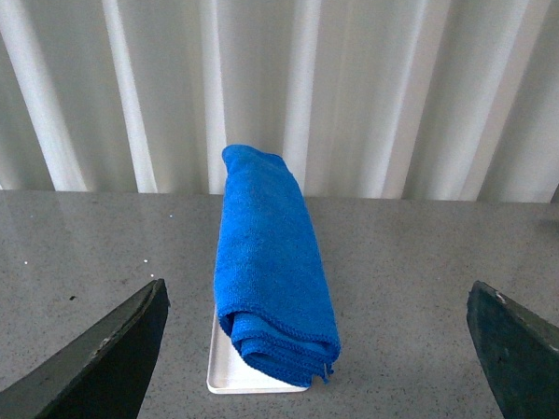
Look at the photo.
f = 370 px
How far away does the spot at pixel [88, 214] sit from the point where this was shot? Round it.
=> Around 0.65 m.
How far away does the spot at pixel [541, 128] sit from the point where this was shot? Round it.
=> Around 0.69 m.
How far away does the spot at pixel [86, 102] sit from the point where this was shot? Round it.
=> Around 0.65 m.
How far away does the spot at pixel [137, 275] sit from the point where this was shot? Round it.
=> Around 0.52 m.
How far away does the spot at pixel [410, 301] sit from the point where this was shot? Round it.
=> Around 0.50 m.
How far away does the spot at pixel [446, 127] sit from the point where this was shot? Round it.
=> Around 0.70 m.
